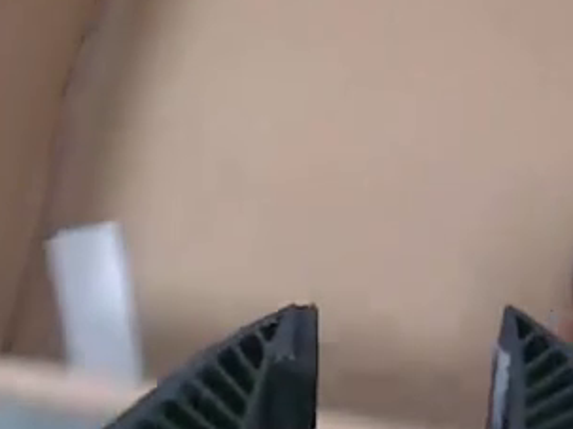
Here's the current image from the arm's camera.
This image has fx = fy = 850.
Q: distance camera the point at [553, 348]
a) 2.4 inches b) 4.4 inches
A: b
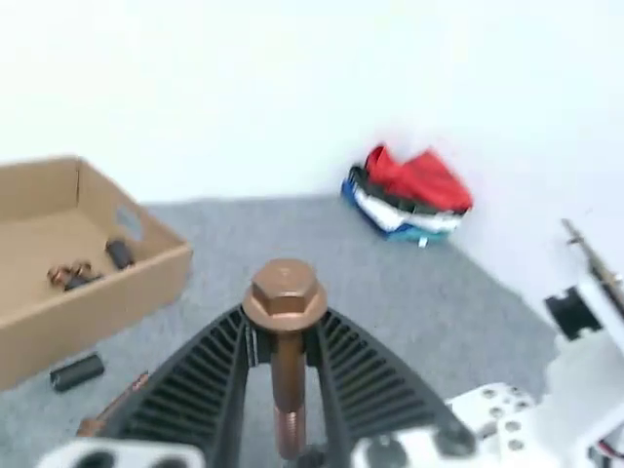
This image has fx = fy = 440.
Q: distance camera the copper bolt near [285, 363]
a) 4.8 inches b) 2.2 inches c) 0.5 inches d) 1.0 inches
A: a
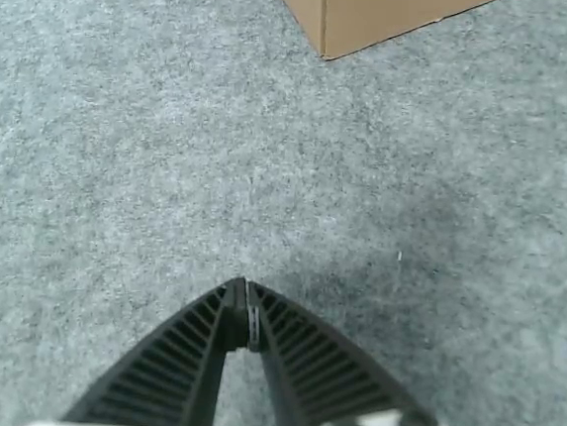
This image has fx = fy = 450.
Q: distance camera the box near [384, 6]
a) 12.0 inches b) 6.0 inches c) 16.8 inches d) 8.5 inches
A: d
